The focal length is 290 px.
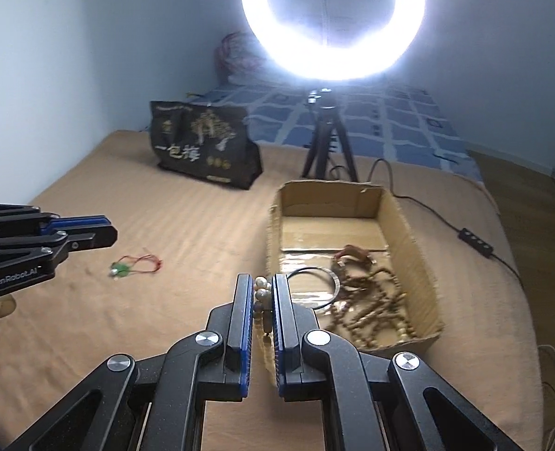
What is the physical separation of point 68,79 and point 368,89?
1098mm

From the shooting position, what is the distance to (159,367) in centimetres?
6.7

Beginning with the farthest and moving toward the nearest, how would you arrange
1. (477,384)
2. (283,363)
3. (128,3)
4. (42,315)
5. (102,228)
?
(128,3)
(42,315)
(477,384)
(102,228)
(283,363)

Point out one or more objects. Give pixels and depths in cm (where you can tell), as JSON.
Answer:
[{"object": "white pearl necklace", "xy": [262, 295]}, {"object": "bed", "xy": [135, 264], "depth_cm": 37.5}]

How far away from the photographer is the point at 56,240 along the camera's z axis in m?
0.15

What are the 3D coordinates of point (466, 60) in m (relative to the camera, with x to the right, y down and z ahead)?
(1.086, -0.895, 1.157)

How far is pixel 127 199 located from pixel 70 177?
22.6cm

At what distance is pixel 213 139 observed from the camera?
1.630 ft

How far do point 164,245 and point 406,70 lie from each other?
5.117 feet

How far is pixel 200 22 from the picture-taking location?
91.7 cm

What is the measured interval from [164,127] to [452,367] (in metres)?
0.63

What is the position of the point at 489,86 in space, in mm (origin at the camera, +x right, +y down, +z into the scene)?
(1259, -778, 1185)

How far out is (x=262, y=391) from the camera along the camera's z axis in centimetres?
25.4

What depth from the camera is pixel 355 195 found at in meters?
0.43

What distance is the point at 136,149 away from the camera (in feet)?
2.12

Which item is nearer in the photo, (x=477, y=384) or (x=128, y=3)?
(x=477, y=384)

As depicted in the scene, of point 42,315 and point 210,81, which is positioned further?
point 210,81

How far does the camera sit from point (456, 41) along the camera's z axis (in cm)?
111.0
